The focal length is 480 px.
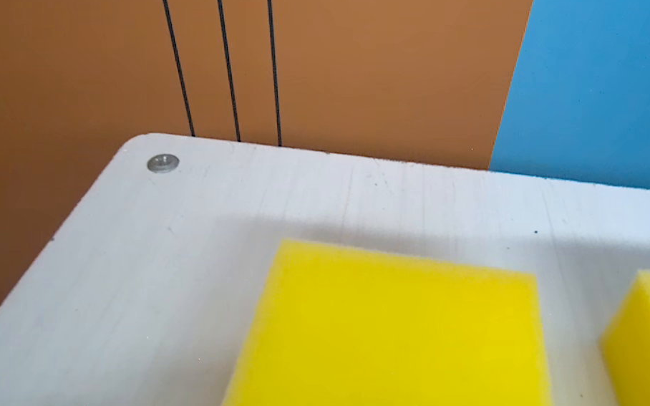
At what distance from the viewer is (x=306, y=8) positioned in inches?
14.72

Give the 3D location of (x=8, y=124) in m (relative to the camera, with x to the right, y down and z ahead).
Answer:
(-0.249, -0.057, 0.427)

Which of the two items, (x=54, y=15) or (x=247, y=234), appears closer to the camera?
(x=247, y=234)

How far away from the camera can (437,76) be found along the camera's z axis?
408mm

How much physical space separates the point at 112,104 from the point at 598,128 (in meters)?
0.435

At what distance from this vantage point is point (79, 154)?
1.462ft

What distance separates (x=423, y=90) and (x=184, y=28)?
0.193 metres

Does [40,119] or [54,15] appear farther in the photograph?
[40,119]

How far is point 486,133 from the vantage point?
0.444 meters

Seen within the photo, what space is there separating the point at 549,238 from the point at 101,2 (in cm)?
34.0

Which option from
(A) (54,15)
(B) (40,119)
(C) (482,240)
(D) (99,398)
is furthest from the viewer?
(B) (40,119)

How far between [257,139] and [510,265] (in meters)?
0.313

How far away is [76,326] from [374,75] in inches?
12.29

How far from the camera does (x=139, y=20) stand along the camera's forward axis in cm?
37.8

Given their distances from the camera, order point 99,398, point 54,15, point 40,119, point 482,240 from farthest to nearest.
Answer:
point 40,119 → point 54,15 → point 482,240 → point 99,398

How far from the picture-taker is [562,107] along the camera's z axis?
0.430 meters

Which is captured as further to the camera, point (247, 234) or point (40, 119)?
point (40, 119)

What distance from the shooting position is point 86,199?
18.9cm

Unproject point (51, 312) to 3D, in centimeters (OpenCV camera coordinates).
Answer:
(-8.0, 3.1, 15.2)

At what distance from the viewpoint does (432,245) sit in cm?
17.0

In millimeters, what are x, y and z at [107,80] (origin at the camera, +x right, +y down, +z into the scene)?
(-165, -87, 406)

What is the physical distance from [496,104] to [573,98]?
74 millimetres

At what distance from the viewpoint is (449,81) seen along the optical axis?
0.411 meters
